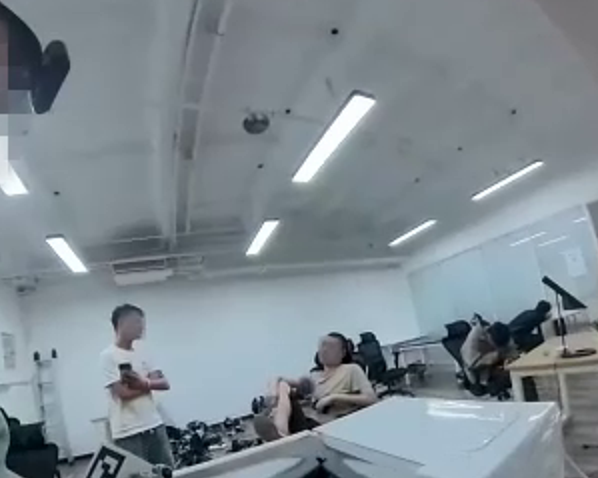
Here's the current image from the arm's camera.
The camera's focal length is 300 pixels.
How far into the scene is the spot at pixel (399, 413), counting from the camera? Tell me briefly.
I'd say 0.57 metres.
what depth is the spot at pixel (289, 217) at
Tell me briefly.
Depth: 5.99 metres.
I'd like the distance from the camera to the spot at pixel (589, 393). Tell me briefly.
I'd estimate 2.08 metres.
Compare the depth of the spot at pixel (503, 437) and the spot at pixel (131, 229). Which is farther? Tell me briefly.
Probably the spot at pixel (131, 229).
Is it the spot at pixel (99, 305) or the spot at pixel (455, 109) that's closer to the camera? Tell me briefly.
The spot at pixel (455, 109) is nearer the lens.
